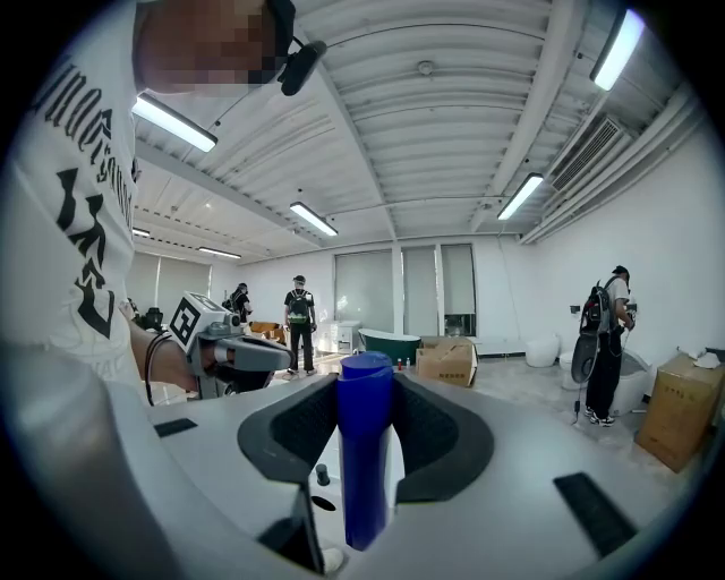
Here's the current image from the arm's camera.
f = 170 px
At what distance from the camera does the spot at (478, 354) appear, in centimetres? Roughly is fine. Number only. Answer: 333
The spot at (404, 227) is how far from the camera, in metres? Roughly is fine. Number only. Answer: 3.75
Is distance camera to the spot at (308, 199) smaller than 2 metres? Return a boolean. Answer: false
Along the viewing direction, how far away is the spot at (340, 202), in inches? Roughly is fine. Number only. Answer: 107
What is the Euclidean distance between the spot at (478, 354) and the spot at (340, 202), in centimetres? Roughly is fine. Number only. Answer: 424
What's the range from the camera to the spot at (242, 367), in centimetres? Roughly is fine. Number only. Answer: 21
